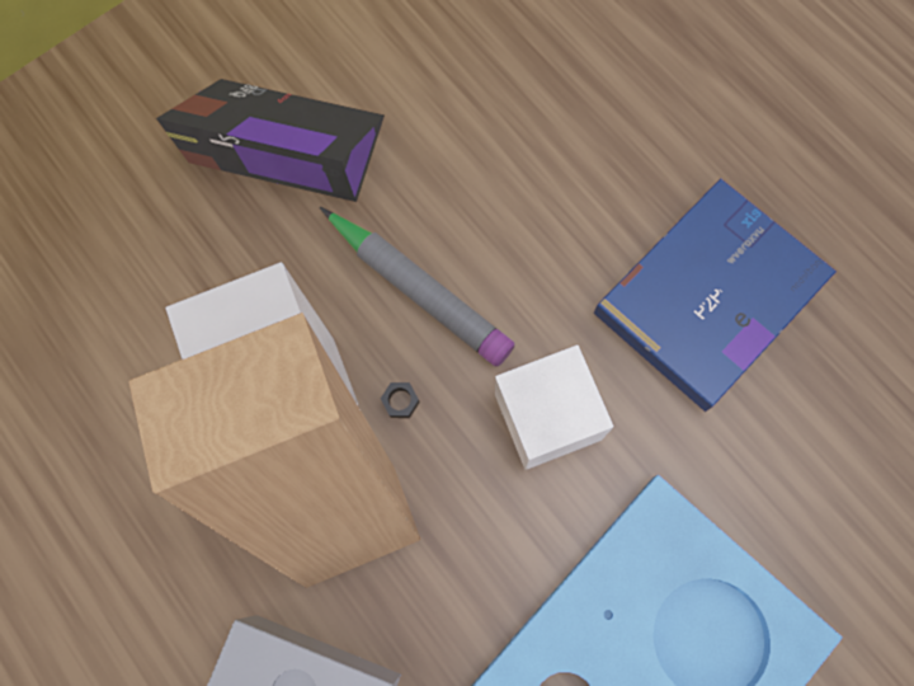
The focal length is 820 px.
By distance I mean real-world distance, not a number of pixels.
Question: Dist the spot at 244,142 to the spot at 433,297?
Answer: 12 cm

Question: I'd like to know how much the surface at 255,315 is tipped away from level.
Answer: 0 deg

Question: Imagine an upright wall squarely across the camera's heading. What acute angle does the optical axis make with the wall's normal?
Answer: 75 deg

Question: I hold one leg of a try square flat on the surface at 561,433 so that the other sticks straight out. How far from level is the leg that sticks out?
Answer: 90 deg

